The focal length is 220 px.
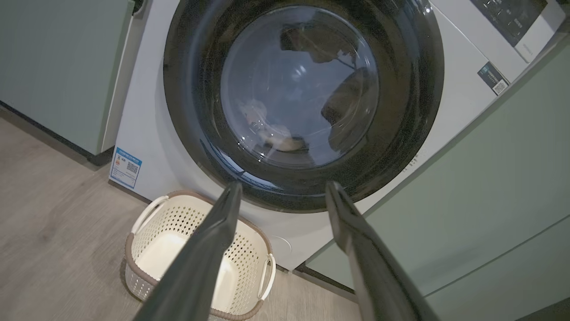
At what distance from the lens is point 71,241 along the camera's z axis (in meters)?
0.453

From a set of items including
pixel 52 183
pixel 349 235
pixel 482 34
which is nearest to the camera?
pixel 349 235

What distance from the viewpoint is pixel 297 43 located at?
0.366 metres

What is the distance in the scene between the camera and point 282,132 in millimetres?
452

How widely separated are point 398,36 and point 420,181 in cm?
30.1

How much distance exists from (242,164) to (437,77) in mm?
378

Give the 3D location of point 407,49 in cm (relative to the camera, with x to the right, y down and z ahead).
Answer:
(18.7, -16.1, 32.0)

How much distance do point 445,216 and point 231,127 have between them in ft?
1.767

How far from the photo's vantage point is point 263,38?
0.368 meters

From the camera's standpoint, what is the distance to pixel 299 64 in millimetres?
383

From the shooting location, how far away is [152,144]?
1.577ft

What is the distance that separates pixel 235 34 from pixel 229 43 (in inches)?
0.76

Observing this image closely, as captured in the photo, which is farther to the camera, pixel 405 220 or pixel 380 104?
pixel 405 220

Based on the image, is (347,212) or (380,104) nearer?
(347,212)

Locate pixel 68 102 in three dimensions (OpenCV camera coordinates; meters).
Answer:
(-0.472, -0.118, 0.453)

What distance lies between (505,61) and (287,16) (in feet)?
1.192

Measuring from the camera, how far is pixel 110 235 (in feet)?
1.647

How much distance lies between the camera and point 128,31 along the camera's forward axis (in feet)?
1.230

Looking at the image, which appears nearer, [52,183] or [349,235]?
[349,235]

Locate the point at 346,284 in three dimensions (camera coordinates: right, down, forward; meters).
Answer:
(0.201, 0.410, 0.685)

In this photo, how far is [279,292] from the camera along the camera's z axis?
2.052ft

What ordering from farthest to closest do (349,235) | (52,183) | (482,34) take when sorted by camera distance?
(52,183) → (482,34) → (349,235)

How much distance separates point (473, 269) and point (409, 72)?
643 mm
